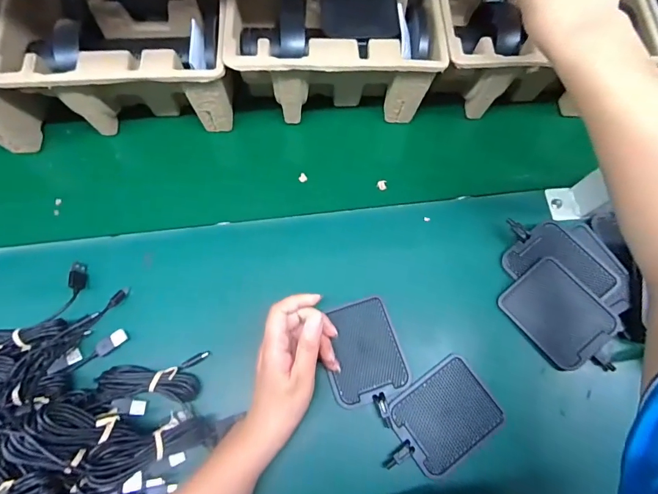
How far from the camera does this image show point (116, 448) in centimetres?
31.0

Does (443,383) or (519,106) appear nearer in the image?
(443,383)

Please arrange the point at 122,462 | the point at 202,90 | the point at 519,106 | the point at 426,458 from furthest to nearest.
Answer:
1. the point at 519,106
2. the point at 202,90
3. the point at 426,458
4. the point at 122,462

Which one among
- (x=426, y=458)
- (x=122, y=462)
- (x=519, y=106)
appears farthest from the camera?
(x=519, y=106)

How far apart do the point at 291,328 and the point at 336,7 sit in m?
0.332

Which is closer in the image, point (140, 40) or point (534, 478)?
point (534, 478)

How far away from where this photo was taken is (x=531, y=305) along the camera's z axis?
420 mm

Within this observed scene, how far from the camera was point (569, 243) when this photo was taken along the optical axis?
42.5cm

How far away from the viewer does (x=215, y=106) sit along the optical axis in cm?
43.5

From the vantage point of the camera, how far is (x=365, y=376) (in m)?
0.392

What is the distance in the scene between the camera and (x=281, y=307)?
0.351 m

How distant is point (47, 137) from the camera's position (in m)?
0.470

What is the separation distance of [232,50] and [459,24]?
288 mm

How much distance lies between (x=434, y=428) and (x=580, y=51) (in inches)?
13.27

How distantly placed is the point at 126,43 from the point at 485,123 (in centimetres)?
44.6

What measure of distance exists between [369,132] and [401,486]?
415 mm

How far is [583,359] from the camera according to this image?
396 mm

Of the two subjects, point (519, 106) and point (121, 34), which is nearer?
point (121, 34)

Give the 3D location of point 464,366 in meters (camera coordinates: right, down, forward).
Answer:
(0.136, 0.120, 0.393)

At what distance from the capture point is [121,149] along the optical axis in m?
0.498

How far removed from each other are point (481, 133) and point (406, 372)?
0.331m

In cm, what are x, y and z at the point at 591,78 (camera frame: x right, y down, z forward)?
(18.4, -11.8, 27.6)

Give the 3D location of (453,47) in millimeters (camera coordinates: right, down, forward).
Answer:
(127, -203, 400)
